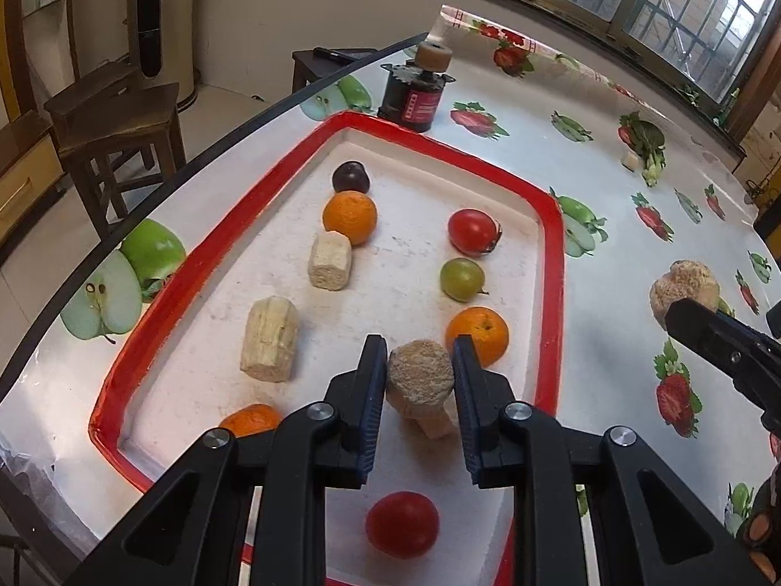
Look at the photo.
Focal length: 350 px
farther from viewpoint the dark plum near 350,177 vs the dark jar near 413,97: The dark jar.
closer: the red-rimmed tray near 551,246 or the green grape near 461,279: The green grape.
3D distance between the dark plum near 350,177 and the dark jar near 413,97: 12.7 centimetres.
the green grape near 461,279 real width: 2.8 centimetres.
